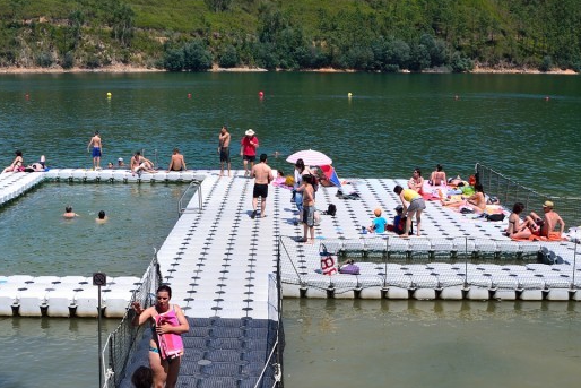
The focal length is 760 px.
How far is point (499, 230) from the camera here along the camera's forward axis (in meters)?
26.7

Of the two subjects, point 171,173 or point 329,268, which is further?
point 171,173

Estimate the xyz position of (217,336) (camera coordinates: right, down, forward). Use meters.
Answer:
(-1.52, 2.95, 15.83)

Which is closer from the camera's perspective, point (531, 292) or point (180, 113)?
point (531, 292)

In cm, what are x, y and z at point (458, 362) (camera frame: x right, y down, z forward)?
(360, 364, 1703)

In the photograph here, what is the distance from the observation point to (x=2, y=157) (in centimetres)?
4775

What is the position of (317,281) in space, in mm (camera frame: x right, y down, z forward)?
(693, 2337, 20767)

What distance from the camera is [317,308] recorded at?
798 inches

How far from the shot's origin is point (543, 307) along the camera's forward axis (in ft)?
68.0

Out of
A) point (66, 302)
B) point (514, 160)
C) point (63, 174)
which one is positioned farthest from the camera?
point (514, 160)

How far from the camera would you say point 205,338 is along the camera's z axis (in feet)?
51.5

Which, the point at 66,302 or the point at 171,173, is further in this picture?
the point at 171,173

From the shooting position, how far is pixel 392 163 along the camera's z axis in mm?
47315

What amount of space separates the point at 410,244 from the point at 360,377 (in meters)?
9.17

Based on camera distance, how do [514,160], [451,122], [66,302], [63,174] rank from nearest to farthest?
1. [66,302]
2. [63,174]
3. [514,160]
4. [451,122]

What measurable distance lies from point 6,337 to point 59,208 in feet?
47.6

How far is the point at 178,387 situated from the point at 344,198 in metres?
18.4

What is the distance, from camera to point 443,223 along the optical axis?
27.6m

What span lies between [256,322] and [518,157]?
126 ft

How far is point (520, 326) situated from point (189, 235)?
10379mm

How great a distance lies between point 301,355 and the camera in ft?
56.1

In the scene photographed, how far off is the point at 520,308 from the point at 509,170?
26684mm

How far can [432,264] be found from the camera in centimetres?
2305
